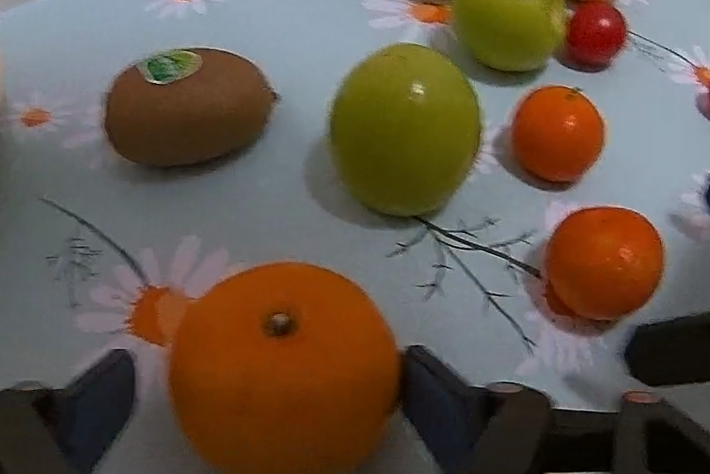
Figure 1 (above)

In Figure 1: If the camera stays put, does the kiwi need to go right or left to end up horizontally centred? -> Right
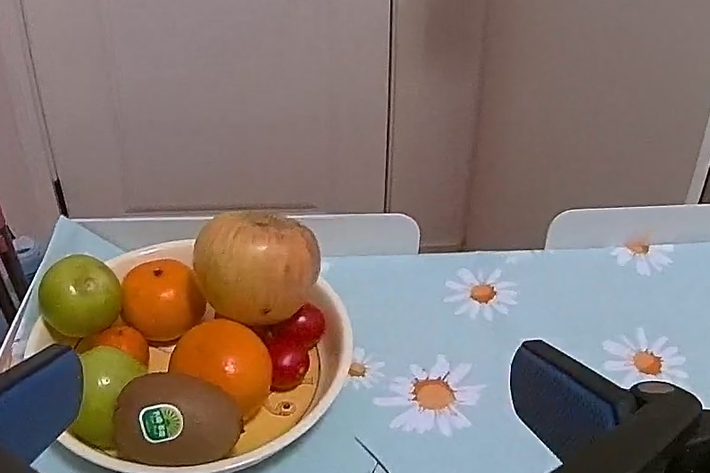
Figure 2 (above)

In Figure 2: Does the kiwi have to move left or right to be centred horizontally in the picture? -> Right
